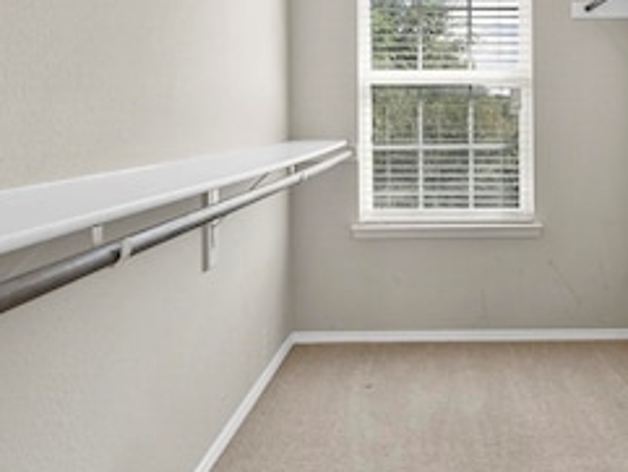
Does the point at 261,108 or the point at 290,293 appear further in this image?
the point at 290,293

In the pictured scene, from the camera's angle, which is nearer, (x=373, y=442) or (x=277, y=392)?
(x=373, y=442)

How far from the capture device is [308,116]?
3570 millimetres

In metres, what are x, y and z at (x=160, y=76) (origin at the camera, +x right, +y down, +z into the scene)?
(-0.38, -0.41, 1.95)

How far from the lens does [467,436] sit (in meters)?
2.58

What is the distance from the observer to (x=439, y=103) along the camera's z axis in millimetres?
3563

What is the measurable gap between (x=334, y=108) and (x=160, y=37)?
1691 millimetres

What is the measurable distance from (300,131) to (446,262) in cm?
94

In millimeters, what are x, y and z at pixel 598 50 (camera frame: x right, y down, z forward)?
(1350, -871, 3292)

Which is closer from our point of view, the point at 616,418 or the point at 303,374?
the point at 616,418

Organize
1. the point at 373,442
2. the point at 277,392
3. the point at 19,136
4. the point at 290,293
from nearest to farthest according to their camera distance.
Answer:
the point at 19,136 → the point at 373,442 → the point at 277,392 → the point at 290,293

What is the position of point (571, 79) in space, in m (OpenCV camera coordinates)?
(1.23, -0.74, 3.34)

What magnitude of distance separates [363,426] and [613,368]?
1.14m

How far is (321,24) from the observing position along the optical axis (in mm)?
3496

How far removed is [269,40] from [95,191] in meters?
1.93

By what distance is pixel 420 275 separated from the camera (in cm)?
362

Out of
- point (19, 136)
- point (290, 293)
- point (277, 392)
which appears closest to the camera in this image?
point (19, 136)

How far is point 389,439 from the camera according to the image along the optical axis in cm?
261

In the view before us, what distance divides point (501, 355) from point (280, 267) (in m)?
1.06

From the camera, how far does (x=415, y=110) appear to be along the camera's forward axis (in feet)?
11.8

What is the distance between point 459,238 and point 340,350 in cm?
76

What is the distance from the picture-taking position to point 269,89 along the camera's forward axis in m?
3.16

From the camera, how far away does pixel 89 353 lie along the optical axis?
5.50 ft
